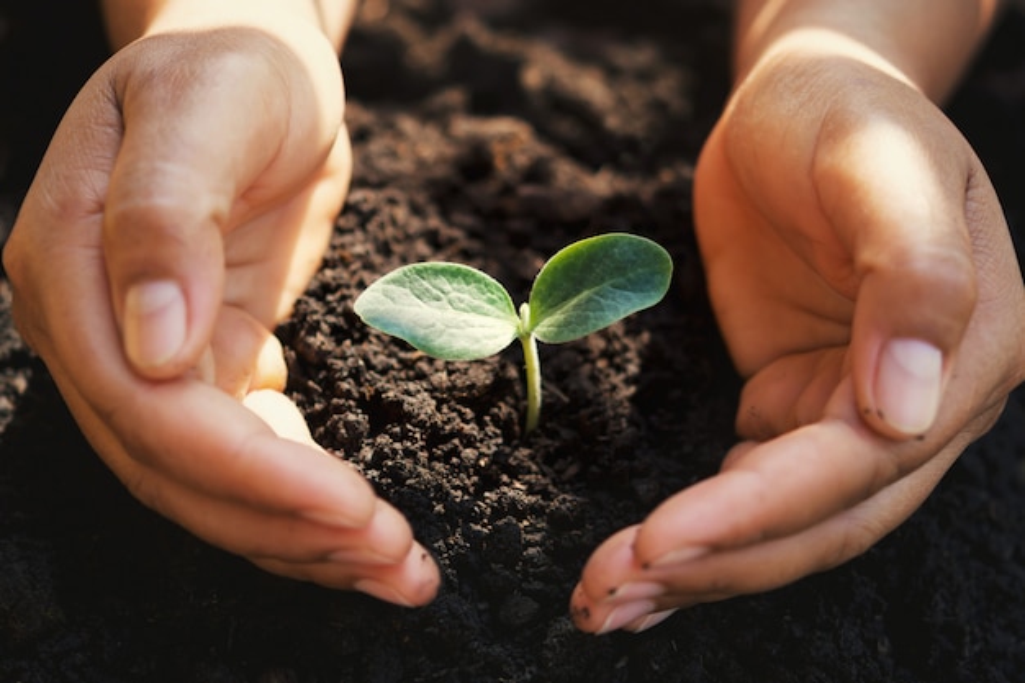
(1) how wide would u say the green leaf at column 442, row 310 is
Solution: About 0.019 m.
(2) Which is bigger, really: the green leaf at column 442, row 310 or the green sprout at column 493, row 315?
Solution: The green sprout.
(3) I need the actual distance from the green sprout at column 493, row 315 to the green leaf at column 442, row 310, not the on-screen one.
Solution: About 0.012 m.
